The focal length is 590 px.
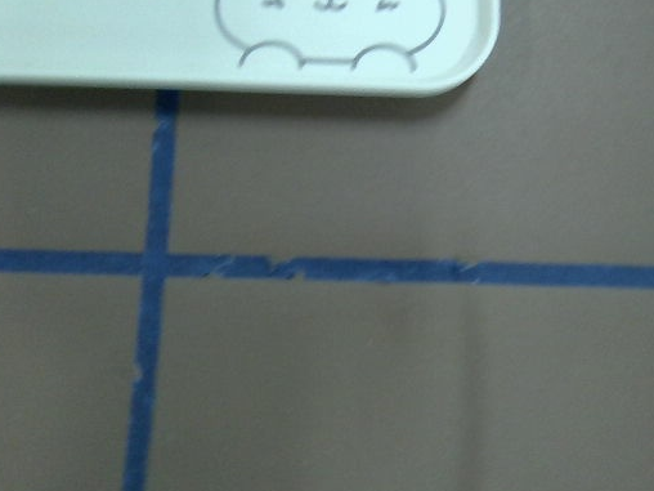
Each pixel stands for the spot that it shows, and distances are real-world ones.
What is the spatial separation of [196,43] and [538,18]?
15.4 centimetres

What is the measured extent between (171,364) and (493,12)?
205 mm

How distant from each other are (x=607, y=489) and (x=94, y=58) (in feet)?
0.932

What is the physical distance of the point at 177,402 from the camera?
0.797ft

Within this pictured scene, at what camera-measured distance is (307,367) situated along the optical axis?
0.243m

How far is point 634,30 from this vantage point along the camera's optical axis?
0.260 metres

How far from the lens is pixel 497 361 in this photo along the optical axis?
0.792 ft

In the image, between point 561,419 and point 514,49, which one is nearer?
point 561,419

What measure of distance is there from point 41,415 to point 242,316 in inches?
3.39

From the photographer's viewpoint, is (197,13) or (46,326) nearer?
(46,326)

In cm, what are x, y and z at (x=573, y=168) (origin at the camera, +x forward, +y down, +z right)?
(25.3, -3.4, 10.7)

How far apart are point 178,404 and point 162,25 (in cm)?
16.3

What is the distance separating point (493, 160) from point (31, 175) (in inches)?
7.73

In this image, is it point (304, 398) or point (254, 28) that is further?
point (254, 28)

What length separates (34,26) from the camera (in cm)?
26.6

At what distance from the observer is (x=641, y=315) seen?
0.247 m

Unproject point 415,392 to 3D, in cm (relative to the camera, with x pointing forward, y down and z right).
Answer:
(24.1, 5.9, 3.6)

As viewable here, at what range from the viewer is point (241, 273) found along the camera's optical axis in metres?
0.250

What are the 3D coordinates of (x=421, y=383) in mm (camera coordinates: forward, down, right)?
(241, 56, 38)

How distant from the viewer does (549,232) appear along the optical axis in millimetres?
249

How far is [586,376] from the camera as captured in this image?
0.242 m
